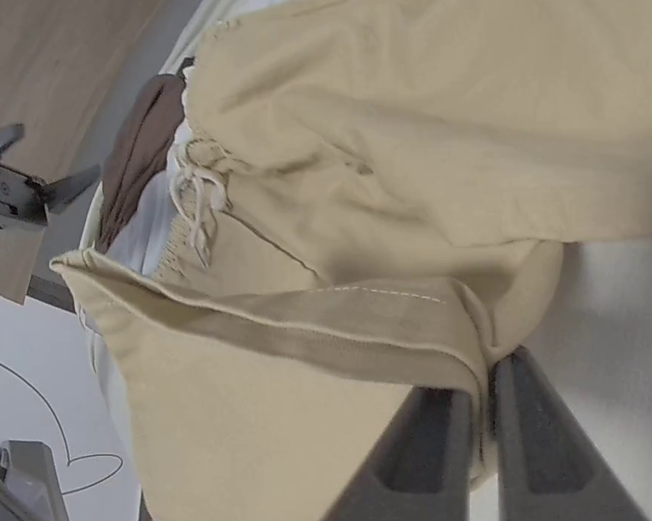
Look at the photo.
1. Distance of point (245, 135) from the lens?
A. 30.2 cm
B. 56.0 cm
A
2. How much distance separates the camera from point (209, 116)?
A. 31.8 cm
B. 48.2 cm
A
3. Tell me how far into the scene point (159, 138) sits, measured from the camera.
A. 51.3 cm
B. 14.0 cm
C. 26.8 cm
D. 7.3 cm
A
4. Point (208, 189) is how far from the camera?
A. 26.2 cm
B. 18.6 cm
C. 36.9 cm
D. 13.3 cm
C
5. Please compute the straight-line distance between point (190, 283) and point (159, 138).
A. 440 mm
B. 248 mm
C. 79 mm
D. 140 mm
B
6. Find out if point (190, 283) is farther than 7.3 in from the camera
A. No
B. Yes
B
